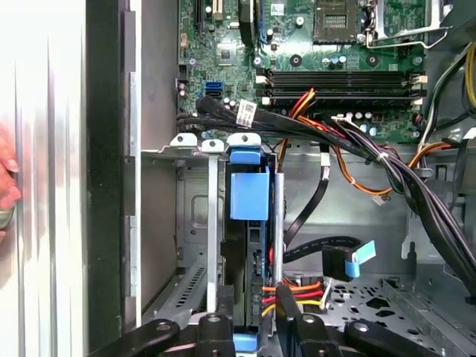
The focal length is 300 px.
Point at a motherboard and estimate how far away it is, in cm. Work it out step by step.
Position in the image: (262, 52)
Endpoints: (178, 69), (422, 71)
Apparent span = sqrt((422 - 178)^2 + (71 - 69)^2) = 244 px
Actual span ≈ 23.9 cm
Distance = focal length * actual span / apparent span = 300 * 23.9 / 244 = 29.4 cm
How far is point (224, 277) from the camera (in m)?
0.171
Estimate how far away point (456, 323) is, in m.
0.233
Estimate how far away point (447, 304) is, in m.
0.250
